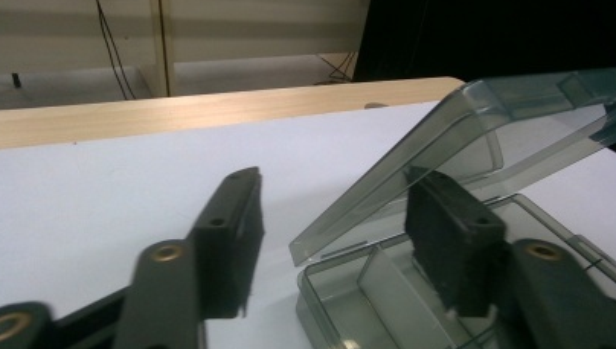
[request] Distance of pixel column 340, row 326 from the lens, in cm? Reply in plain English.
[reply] Along the camera's viewing axis, pixel column 340, row 326 is 19.0 cm out.
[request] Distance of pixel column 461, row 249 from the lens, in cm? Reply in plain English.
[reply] Along the camera's viewing axis, pixel column 461, row 249 is 7.3 cm out.
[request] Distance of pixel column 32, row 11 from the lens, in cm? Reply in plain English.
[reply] Along the camera's viewing axis, pixel column 32, row 11 is 102.1 cm out.
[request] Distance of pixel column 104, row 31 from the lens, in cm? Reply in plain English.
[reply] Along the camera's viewing axis, pixel column 104, row 31 is 115.4 cm out.
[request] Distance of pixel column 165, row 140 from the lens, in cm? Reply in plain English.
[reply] Along the camera's viewing axis, pixel column 165, row 140 is 28.9 cm out.
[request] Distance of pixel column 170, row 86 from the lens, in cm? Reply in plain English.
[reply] Along the camera's viewing axis, pixel column 170, row 86 is 143.4 cm out.
